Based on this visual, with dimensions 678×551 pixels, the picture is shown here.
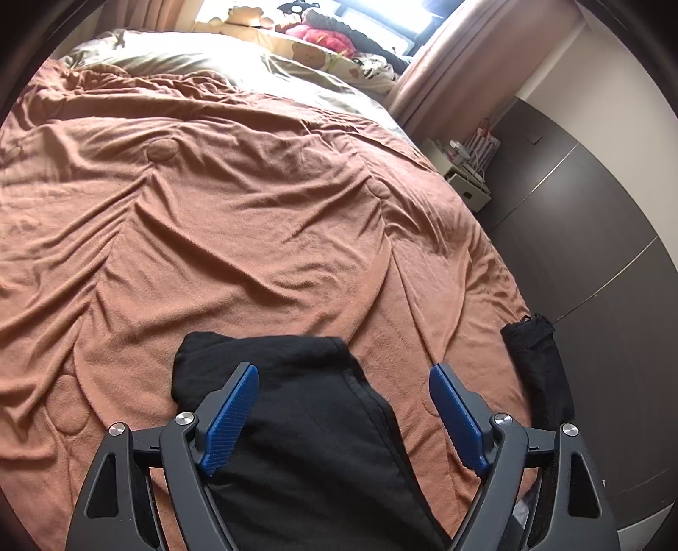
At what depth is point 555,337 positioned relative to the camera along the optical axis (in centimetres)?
101.6

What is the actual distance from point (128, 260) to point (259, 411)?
20.2 centimetres

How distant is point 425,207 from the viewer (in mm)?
504

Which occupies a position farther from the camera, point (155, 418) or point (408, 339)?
point (408, 339)

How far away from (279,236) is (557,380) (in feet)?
1.987

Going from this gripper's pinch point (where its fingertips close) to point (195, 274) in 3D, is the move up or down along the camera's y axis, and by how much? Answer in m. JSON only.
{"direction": "up", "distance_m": 0.054}

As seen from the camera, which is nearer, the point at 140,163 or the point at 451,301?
the point at 140,163

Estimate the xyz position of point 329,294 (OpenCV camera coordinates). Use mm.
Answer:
(-13, 1, 301)

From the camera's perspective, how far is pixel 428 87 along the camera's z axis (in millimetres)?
1056

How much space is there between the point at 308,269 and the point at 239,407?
0.232 meters

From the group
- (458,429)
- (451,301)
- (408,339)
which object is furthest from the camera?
(451,301)

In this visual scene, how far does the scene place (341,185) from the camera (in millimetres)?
415

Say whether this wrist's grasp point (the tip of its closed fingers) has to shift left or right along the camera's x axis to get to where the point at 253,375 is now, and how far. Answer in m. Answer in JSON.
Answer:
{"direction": "left", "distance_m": 0.038}

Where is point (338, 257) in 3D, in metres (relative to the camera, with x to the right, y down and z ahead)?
(-0.003, -0.048, 0.344)

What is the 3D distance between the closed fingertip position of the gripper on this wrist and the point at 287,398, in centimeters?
7.5

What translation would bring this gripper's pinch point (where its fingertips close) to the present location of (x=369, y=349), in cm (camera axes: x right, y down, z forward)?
(3.2, 2.5, 14.9)

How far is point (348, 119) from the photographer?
0.659 metres

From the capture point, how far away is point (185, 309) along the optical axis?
20.8 cm

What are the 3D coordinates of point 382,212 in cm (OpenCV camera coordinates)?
(7.5, -14.6, 44.8)

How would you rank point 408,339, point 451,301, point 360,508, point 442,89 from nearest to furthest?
point 360,508, point 408,339, point 451,301, point 442,89

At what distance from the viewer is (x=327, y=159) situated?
428 mm

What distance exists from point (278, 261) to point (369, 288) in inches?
4.52

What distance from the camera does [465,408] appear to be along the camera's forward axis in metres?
0.077

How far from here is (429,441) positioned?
0.244 metres

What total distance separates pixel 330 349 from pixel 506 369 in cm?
35.5

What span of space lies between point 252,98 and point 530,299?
153.2cm

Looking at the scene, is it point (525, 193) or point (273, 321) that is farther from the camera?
point (525, 193)
